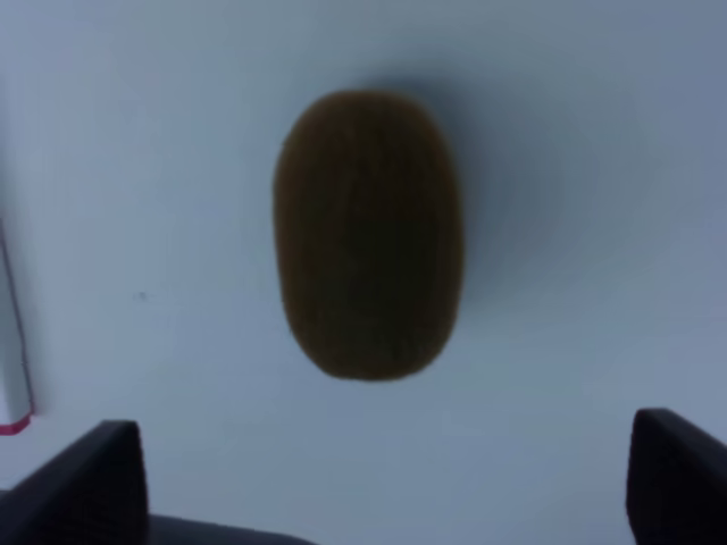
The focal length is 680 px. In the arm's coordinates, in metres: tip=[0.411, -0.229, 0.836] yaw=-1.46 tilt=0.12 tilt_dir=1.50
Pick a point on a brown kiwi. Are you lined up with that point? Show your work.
Brown kiwi: pixel (369, 233)
Going straight down, the gripper lands at: (407, 301)
Gap right in the image ≈ -0.010 m
Gap up in the image ≈ 0.017 m
Image right, in the arm's axes = (cos(yaw), sin(yaw)) = (cos(-1.46), sin(-1.46)) = (0.111, -0.994)
Image up, in the arm's axes = (-sin(yaw), cos(yaw)) = (0.994, 0.111)
Move = gap right · image right + gap up · image up = -0.010 · (0.111, -0.994) + 0.017 · (0.994, 0.111) = (0.016, 0.012) m
Target = tip + move = (0.411, -0.229) + (0.016, 0.012) = (0.427, -0.217) m
Distance to move = √(0.016² + 0.012²) = 0.02000 m
Lined up (within 0.02 m)? 0.02000 ≥ 0.02, so no
